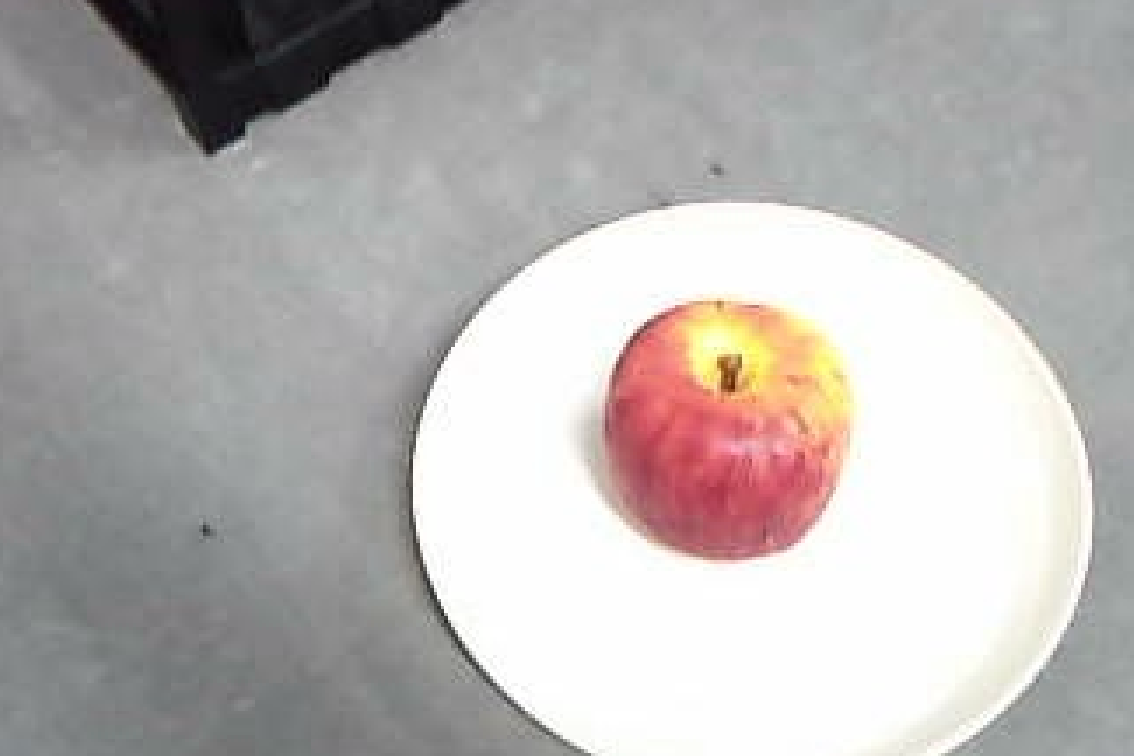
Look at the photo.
Q1. Would a photo of the apple seen at (726, 393) taken from the same distance as one of the plate seen at (827, 663) show it larger?
A1. No.

Q2. A snug case is made for the plate seen at (827, 663) and another for the apple seen at (726, 393). Which case should the gripper reach for to store the plate seen at (827, 663), the smaller box or the bigger box?
A2. The bigger box.

Q3. Which way, right or left, is the wrong direction to pan the camera to centre the plate seen at (827, 663)?
A3. Left.

